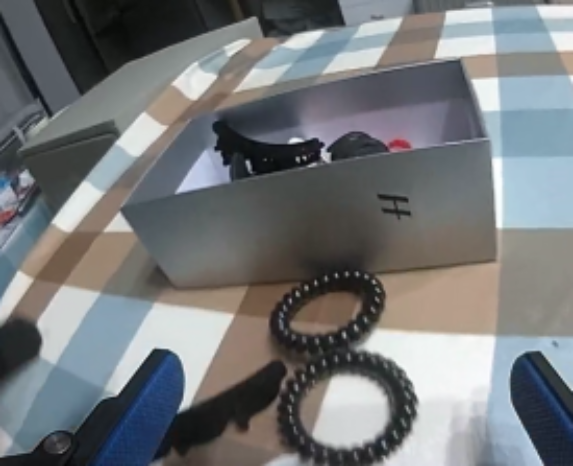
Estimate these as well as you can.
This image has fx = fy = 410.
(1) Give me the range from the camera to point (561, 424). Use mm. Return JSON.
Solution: {"estimate_mm": 68}
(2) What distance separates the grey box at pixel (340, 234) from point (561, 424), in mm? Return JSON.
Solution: {"estimate_mm": 126}
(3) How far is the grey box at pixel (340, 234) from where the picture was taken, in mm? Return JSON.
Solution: {"estimate_mm": 182}
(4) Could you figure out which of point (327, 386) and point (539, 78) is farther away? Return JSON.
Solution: {"estimate": "point (539, 78)"}
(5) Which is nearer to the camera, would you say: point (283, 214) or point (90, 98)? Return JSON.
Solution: {"estimate": "point (283, 214)"}
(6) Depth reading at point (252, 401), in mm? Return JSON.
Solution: {"estimate_mm": 162}
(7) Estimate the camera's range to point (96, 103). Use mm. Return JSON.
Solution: {"estimate_mm": 631}
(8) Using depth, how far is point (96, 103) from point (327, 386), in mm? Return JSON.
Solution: {"estimate_mm": 647}
